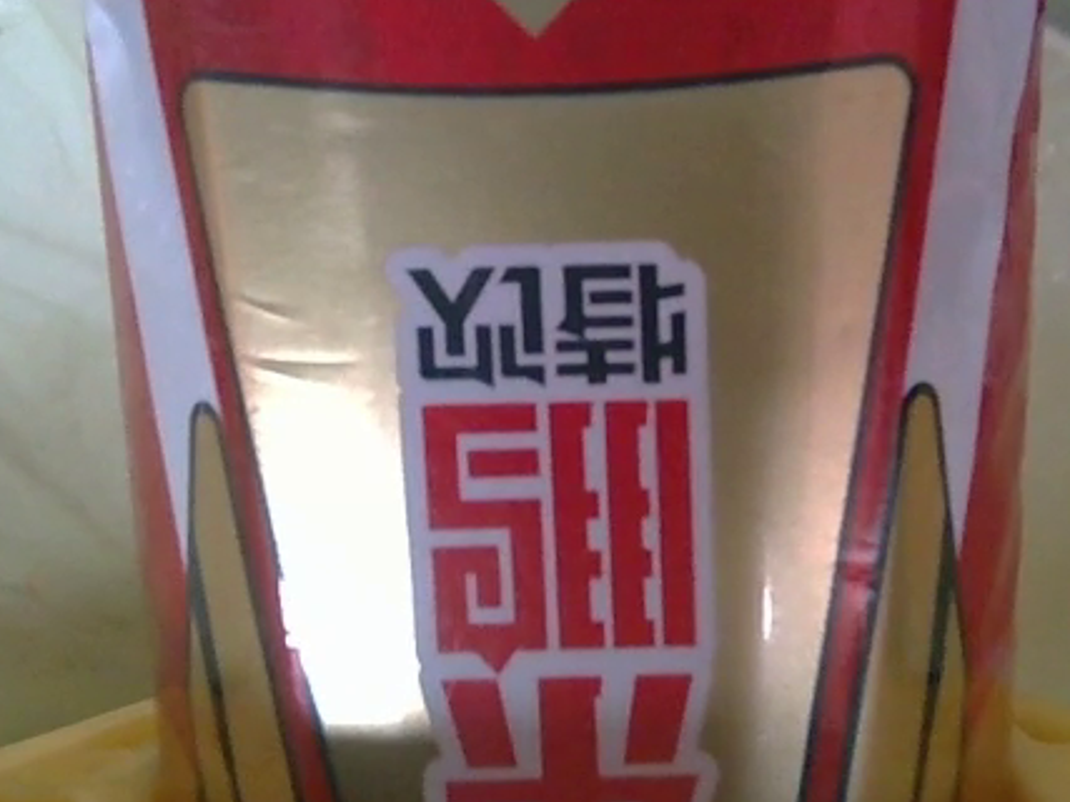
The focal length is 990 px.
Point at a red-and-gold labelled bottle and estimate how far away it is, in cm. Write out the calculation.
Pixel: (567, 392)
Endpoints: (124, 363), (1023, 363)
Size in pixels = 1023 - 124 = 899 px
Real size: about 5.3 cm
Distance = focal length * real size / size in pixels = 990 * 5.3 / 899 = 5.8 cm
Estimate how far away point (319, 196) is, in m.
0.053
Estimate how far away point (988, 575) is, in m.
0.060
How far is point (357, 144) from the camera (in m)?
0.052
